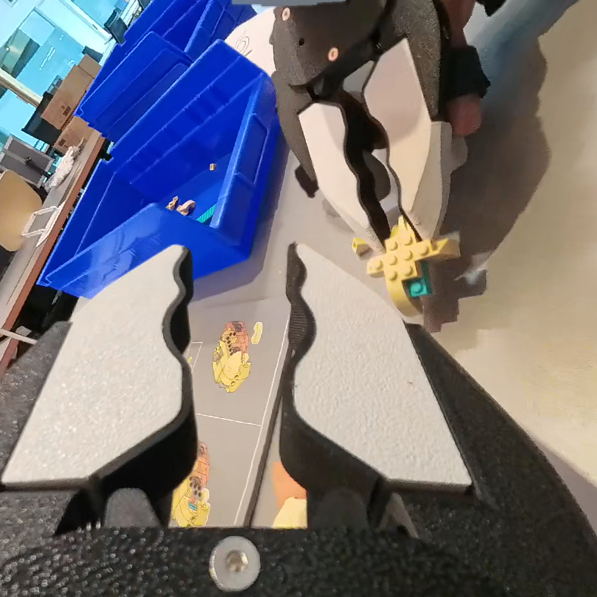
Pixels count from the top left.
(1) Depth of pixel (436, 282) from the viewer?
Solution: Roughly 0.233 m.
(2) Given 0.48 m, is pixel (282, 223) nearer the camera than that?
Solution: Yes.
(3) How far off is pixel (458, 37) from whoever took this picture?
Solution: Roughly 0.220 m.
